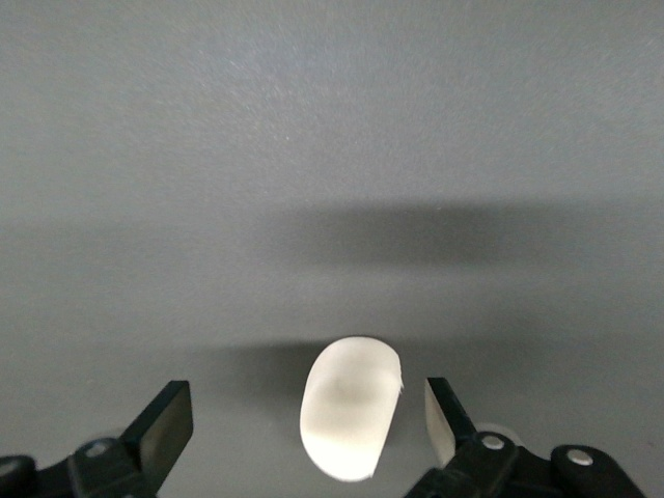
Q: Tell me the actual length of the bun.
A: 6.6 centimetres
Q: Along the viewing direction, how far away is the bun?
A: 18.4 centimetres
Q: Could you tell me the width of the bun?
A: 4.4 centimetres
